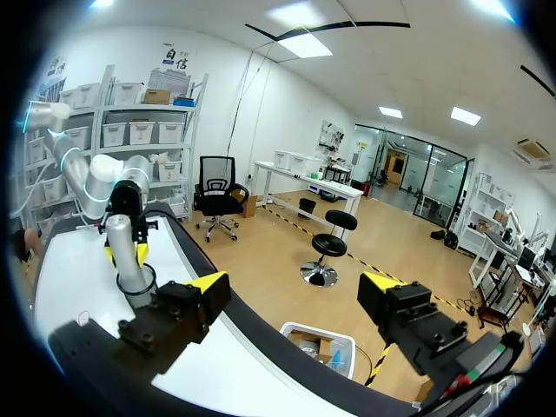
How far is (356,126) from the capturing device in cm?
532.3

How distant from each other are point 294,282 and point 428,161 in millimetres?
5530

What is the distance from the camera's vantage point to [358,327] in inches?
43.95

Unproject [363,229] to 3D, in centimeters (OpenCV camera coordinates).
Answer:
(124.3, 35.4, 293.1)

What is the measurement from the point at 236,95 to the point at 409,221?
15.120 feet

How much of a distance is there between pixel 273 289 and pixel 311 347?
0.73 m

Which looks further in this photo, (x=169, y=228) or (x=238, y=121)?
(x=238, y=121)

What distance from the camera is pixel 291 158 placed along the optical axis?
7.449ft

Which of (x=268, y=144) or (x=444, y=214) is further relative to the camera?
(x=444, y=214)

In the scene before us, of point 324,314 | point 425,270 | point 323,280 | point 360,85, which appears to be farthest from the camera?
point 360,85

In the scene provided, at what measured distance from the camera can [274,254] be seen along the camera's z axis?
1883mm

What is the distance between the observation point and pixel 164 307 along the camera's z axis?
0.05 meters

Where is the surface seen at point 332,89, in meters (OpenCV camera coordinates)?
(0.989, -2.819, 3.593)

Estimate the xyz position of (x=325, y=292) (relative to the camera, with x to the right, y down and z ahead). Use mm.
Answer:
(306, 733, 1472)

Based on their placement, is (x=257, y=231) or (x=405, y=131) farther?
(x=405, y=131)

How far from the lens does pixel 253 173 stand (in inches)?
121.27

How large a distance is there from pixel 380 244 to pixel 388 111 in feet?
12.01

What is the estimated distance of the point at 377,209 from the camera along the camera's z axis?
426.5cm

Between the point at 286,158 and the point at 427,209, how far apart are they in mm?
4927

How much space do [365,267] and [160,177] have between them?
250.8 cm

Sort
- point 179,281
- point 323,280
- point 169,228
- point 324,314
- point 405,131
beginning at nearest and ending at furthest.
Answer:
point 179,281 < point 169,228 < point 324,314 < point 323,280 < point 405,131

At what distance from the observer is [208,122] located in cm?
214.8

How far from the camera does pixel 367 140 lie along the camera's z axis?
5.17 m
